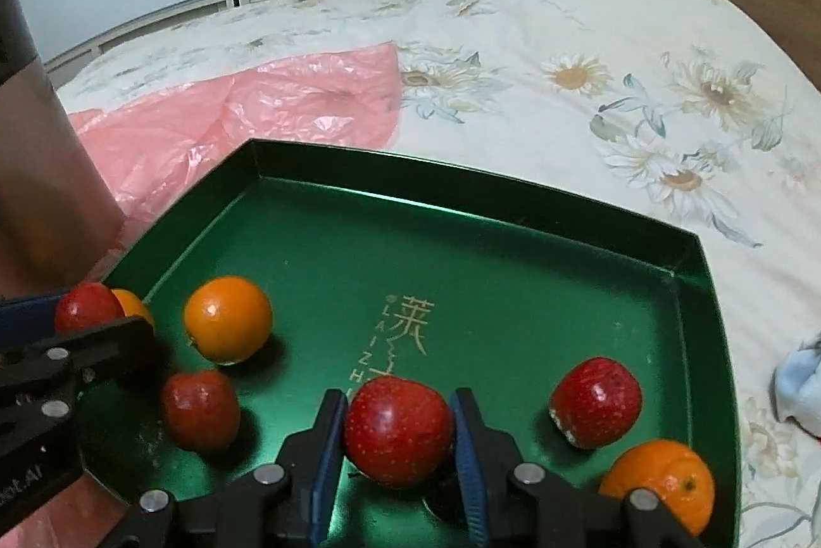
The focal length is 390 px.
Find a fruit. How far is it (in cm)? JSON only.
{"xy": [399, 424], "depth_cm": 9.3}
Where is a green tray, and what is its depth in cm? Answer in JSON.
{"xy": [448, 278], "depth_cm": 19.4}
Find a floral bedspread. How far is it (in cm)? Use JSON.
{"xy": [603, 78], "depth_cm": 35.3}
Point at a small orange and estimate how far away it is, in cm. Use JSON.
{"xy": [226, 318], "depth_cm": 14.1}
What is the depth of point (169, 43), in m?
0.737
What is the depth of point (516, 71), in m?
0.394
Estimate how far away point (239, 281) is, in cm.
15.1
